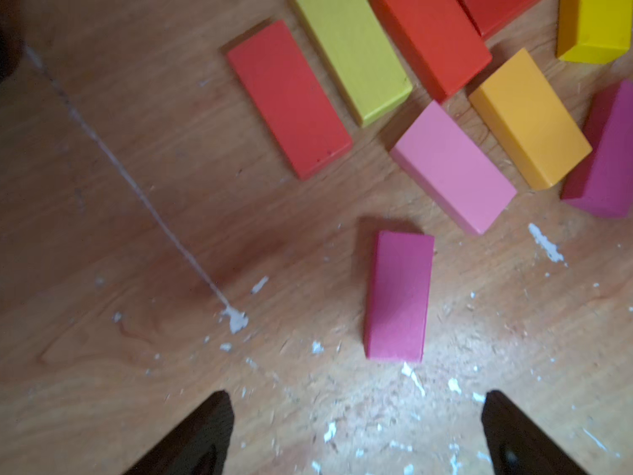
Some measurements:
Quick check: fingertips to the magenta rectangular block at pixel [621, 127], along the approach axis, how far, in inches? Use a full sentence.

The remaining forward travel before the fingers are even with the magenta rectangular block at pixel [621, 127] is 3.4 inches.

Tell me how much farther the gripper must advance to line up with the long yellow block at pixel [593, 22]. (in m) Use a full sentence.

Along the gripper's pointing direction, the long yellow block at pixel [593, 22] lies ahead of the fingertips by 0.104 meters.

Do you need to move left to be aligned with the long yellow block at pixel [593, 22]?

No

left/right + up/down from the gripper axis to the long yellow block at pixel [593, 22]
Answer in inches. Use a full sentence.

Aligning the claw with the long yellow block at pixel [593, 22] in gripper coordinates takes 4.5 inches right and 4.6 inches up.

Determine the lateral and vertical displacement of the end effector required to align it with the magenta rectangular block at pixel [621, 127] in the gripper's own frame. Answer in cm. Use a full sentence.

To line the gripper up with the magenta rectangular block at pixel [621, 127] in its own frame, it should move 13.1 centimeters right and 7.3 centimeters up.

